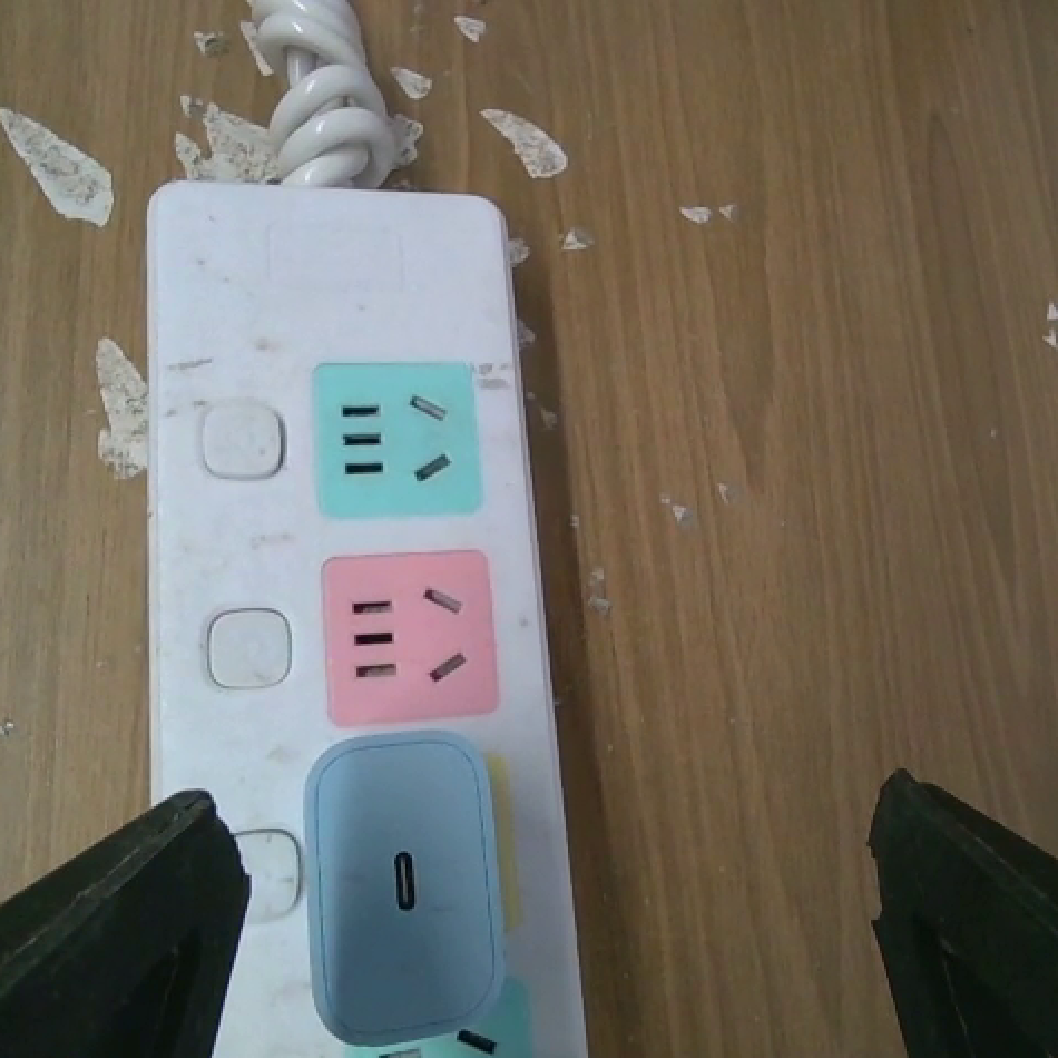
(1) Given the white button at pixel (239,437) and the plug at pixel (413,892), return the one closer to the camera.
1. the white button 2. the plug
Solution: 2
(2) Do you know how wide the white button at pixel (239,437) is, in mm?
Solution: 16 mm.
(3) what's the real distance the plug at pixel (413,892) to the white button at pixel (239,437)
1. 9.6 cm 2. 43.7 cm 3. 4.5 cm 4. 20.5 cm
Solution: 1
